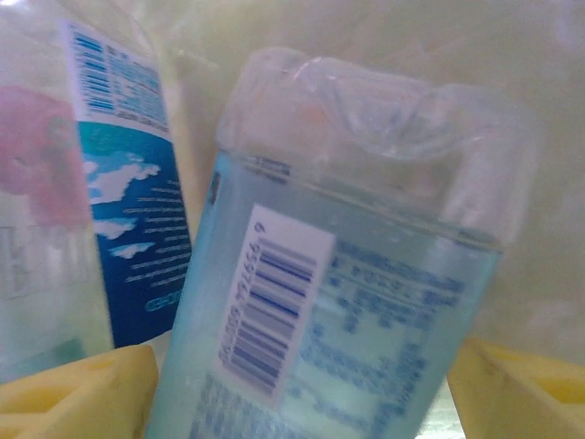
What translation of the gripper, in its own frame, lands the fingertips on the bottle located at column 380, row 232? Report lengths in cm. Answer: 1.3 to the right; 4.3 up; 1.2 back
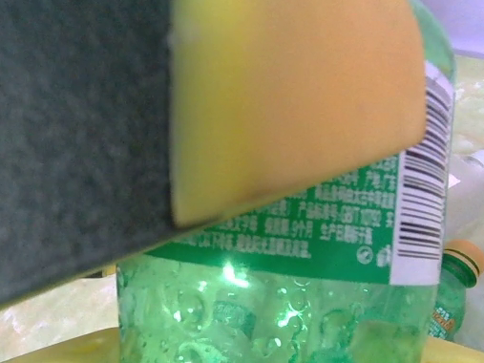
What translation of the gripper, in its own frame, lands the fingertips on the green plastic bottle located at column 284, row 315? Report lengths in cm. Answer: 0.6 to the right; 3.2 up; 2.5 back
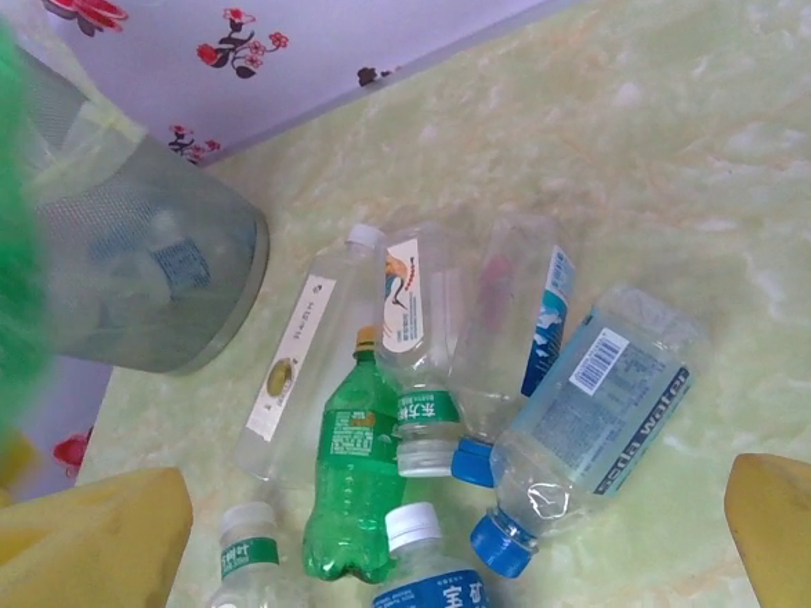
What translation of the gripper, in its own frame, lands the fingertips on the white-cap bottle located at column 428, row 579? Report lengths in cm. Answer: 1.1 to the left; 18.3 down; 11.5 forward
